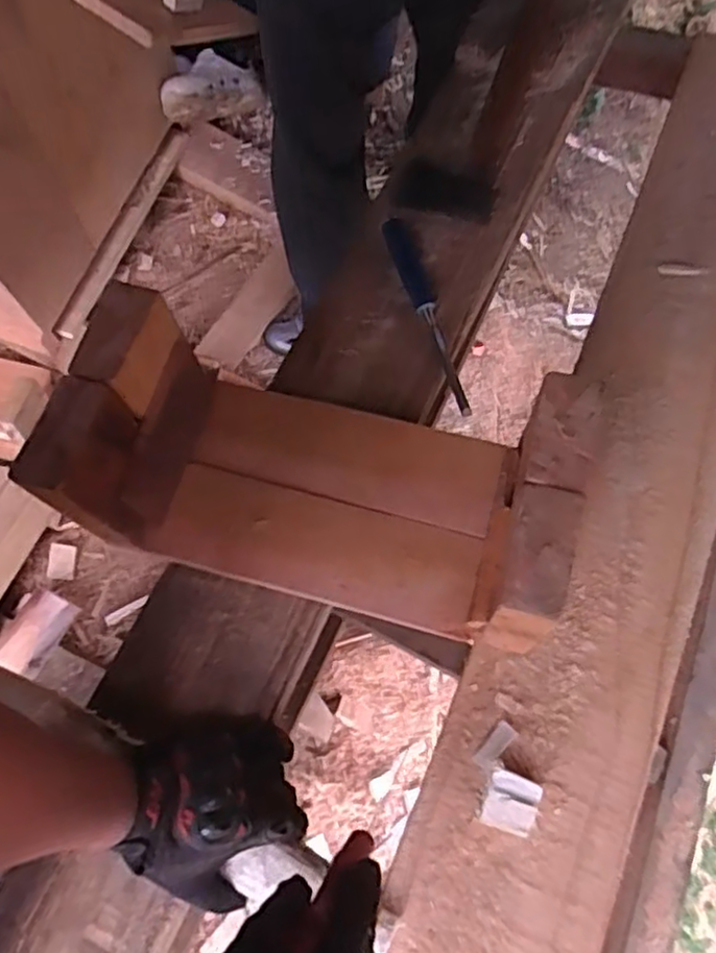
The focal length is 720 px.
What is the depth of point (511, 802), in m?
0.567
